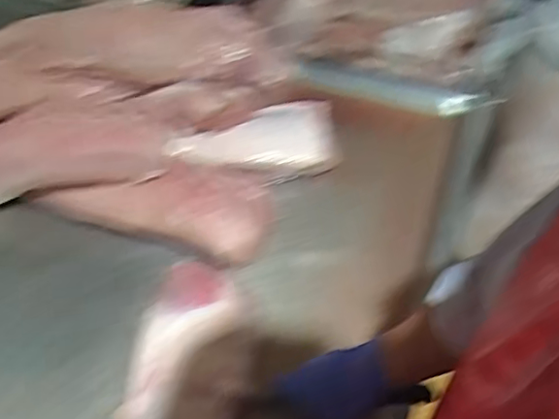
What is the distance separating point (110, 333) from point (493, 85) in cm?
95.5

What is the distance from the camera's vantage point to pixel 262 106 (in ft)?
3.24

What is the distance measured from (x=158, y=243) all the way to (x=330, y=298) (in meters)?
0.26

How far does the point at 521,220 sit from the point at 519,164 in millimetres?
985

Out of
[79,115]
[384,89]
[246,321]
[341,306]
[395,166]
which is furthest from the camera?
[384,89]

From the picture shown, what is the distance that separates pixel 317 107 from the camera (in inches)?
39.33

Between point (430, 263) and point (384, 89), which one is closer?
point (430, 263)

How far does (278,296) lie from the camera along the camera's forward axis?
2.666ft

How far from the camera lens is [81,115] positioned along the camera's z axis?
88.9 cm

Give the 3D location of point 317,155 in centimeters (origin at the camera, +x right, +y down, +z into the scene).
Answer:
(6.3, -8.8, 96.5)

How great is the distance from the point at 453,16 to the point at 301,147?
82.4 cm

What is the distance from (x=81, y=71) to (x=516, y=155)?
1016 mm

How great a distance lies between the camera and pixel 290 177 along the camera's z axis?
94.2 centimetres

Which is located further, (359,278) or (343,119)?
(343,119)

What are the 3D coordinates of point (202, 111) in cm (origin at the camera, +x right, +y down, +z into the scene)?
(-11.9, -15.2, 91.6)

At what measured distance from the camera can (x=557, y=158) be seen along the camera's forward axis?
4.746 feet

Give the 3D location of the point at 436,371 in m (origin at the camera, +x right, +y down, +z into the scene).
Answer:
(0.154, 0.160, 0.582)

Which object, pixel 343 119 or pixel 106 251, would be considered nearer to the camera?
pixel 106 251

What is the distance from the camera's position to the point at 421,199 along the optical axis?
938mm

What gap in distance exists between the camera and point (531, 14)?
141.1 centimetres

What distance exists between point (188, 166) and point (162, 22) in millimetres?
256

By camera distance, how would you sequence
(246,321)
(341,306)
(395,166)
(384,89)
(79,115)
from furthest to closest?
(384,89) > (395,166) > (79,115) > (341,306) > (246,321)

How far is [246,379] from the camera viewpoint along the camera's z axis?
0.66 m
